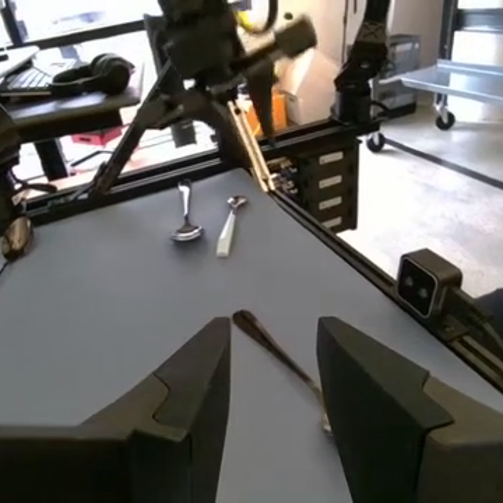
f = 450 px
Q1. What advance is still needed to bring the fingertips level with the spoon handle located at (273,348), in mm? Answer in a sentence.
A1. Moving straight along its axis, the tool tip reaches the level of the spoon handle located at (273,348) after 243mm.

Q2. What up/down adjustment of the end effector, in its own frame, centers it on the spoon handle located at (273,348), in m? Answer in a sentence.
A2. The gripper's vertical error to the spoon handle located at (273,348), expressed in its own frame, is 0.153m down.

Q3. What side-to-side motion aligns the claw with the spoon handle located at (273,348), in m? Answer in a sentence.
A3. Centering the tool tip on the spoon handle located at (273,348) calls for a sideways translation of 0.025m right.

